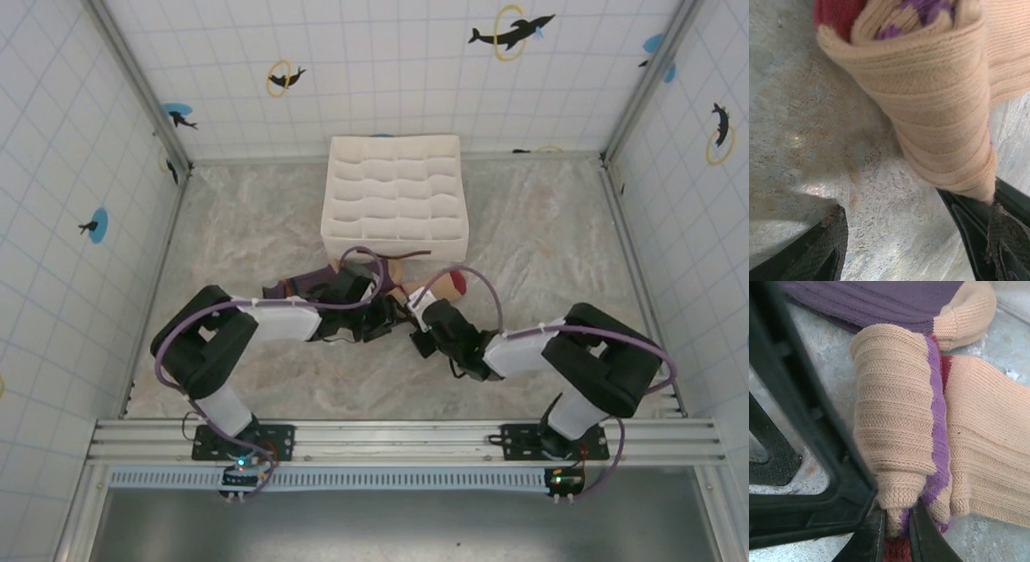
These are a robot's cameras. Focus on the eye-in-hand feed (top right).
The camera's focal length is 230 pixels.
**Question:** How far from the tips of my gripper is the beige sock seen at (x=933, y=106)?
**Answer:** 52 mm

